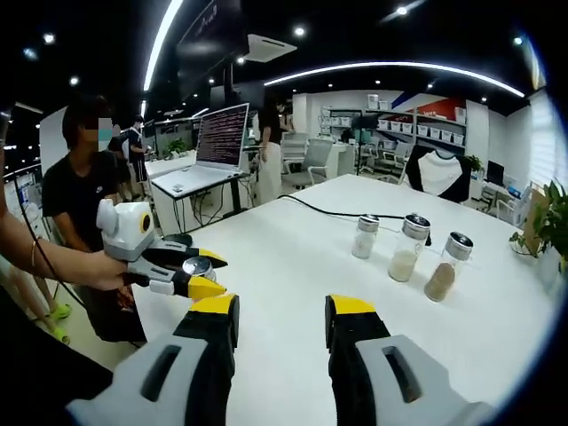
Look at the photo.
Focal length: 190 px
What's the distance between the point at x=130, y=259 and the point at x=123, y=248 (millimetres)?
approximately 18 mm
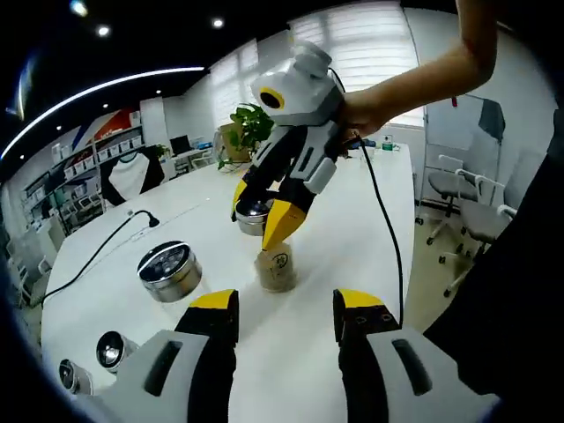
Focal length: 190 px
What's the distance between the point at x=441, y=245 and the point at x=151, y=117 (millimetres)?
approximately 6228 mm
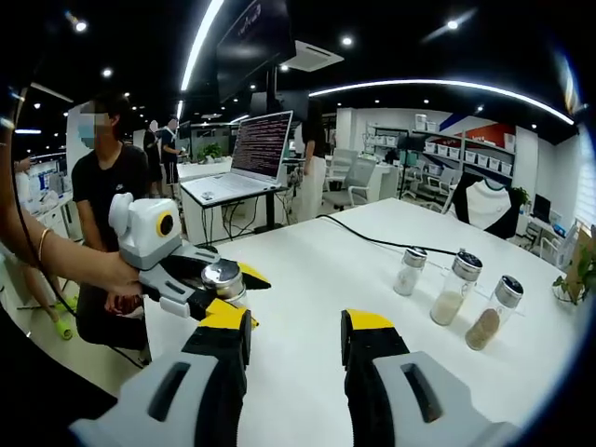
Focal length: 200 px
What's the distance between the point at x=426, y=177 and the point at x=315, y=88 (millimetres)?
approximately 3582 mm
